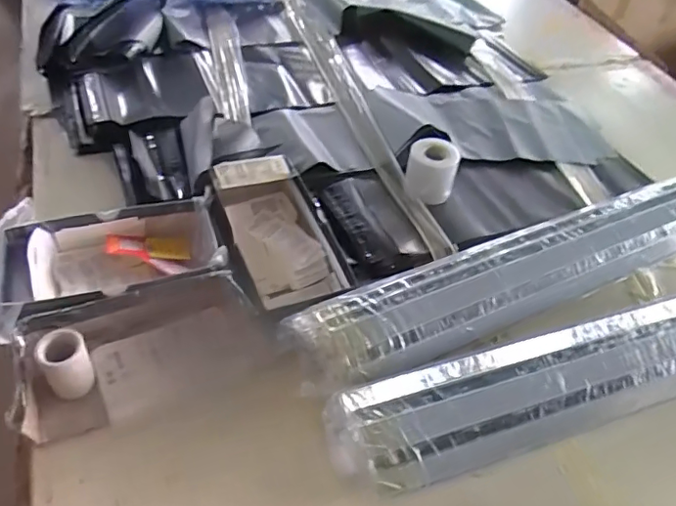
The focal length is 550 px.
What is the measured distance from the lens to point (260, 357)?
1.793 ft

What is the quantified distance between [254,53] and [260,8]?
20.0 centimetres

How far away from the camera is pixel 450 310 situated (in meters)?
0.55

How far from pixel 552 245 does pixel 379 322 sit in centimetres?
24.0

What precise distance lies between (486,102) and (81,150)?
2.076ft

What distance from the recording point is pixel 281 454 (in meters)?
0.49

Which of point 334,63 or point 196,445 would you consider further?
point 334,63

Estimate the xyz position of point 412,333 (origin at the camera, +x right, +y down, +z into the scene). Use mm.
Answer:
(72, 78, 530)

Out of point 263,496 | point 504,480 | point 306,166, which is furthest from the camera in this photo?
point 306,166

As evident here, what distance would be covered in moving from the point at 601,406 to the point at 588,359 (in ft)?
0.14

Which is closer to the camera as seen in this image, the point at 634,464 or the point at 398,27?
the point at 634,464

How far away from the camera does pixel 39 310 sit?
1.699 ft

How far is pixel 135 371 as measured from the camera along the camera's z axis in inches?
21.29

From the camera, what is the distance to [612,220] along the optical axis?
66.7 centimetres

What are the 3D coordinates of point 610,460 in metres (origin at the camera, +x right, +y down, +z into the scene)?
(0.276, 0.210, 0.559)

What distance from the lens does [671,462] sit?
56.6 centimetres

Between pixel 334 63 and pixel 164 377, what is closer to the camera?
pixel 164 377

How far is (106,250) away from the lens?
0.61 metres

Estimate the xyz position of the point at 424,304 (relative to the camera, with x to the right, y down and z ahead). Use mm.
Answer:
(85, 51, 545)

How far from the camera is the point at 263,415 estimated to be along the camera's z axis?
0.51 metres

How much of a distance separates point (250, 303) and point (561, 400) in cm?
31.2

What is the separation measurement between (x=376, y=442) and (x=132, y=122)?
554mm

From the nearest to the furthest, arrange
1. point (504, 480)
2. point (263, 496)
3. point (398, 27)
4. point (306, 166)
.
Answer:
point (263, 496) → point (504, 480) → point (306, 166) → point (398, 27)
